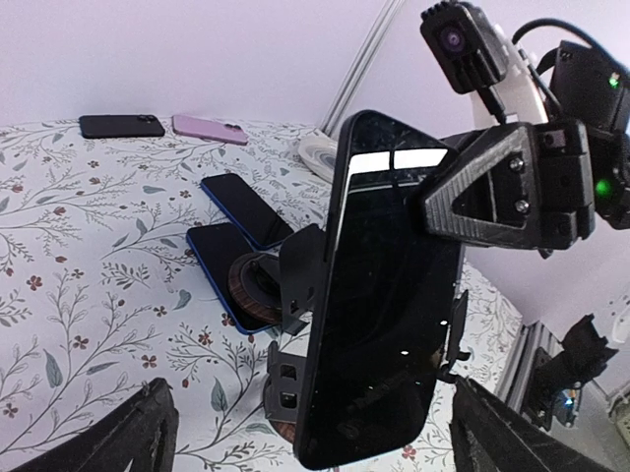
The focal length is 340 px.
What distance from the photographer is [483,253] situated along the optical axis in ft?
2.25

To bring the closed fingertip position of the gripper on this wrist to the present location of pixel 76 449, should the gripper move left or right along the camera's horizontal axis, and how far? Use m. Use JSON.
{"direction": "left", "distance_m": 0.052}

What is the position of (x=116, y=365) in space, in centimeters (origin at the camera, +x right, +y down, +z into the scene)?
(-16.0, 11.0, 22.8)

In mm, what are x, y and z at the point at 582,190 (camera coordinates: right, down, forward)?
(136, -21, 131)

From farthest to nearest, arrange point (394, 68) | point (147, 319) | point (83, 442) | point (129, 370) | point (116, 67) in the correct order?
point (394, 68) → point (116, 67) → point (147, 319) → point (129, 370) → point (83, 442)

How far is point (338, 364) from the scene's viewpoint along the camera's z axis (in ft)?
0.38

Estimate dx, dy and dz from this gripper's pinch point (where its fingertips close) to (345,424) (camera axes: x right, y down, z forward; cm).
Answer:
(1.3, 2.5, 2.5)

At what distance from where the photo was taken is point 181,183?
44.6 centimetres

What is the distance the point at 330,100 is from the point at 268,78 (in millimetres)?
234

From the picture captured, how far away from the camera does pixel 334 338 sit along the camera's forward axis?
0.11 metres

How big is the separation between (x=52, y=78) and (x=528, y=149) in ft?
1.93

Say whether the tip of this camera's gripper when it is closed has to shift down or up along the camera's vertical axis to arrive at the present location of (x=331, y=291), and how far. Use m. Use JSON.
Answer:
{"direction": "up", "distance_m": 0.031}

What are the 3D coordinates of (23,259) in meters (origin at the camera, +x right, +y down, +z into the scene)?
(-0.283, 0.027, 0.244)

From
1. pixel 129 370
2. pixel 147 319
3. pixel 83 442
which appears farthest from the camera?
pixel 147 319

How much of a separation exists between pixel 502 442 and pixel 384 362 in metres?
0.07

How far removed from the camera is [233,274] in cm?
34.2

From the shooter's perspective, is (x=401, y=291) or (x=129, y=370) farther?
(x=129, y=370)

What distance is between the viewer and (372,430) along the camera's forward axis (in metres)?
0.12

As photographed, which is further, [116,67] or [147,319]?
[116,67]

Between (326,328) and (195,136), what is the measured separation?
0.54 meters

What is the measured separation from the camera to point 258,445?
0.23 meters

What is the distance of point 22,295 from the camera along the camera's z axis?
0.22 meters

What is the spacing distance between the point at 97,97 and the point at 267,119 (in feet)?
1.32

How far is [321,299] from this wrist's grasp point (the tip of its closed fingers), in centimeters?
3.5

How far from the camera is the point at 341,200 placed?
0.375 feet

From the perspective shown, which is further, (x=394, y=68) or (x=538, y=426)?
(x=394, y=68)

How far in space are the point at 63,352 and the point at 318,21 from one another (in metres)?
0.73
